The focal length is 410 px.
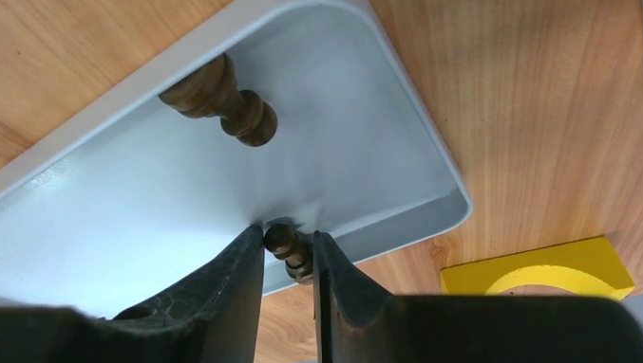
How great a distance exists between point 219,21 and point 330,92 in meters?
0.033

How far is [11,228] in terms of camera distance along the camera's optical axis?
125 millimetres

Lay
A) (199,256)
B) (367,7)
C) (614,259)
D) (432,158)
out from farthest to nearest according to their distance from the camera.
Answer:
(614,259) → (199,256) → (432,158) → (367,7)

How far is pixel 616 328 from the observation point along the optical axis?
0.109ft

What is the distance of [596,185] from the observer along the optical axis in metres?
0.154

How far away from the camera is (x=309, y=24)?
8.4cm

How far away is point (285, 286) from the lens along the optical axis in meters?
0.176

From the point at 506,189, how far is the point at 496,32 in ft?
0.234

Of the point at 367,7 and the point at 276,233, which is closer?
the point at 367,7

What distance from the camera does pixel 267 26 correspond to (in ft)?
0.269

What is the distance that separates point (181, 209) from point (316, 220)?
0.048 meters

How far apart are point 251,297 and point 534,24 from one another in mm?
95

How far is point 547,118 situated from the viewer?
0.119m

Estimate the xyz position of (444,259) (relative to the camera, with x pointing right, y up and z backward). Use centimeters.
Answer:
(5.7, -3.6, -19.2)

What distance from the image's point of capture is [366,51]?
0.092m

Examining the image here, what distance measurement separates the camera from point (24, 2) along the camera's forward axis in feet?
0.237

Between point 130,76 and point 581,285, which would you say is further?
point 581,285

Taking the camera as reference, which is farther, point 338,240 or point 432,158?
point 338,240

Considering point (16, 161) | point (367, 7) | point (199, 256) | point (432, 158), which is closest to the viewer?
point (367, 7)

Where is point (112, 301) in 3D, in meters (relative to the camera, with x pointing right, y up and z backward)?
(-0.097, -0.056, -0.183)

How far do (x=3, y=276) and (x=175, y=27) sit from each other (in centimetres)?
13.4

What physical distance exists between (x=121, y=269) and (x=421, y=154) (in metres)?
0.123

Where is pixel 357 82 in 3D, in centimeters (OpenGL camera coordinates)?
(0.9, 2.4, -9.9)
